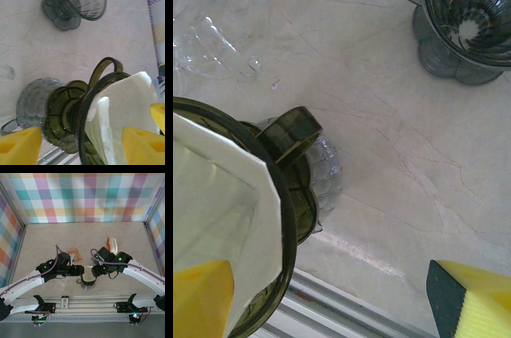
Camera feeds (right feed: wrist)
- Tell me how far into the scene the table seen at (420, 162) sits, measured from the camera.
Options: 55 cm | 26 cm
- 26 cm
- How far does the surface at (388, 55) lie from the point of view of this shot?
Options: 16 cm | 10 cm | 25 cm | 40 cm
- 25 cm
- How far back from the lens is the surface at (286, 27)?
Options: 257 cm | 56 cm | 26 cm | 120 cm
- 26 cm
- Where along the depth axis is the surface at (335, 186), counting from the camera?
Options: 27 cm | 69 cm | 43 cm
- 27 cm
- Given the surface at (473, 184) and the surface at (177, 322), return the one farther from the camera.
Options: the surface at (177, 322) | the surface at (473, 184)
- the surface at (473, 184)
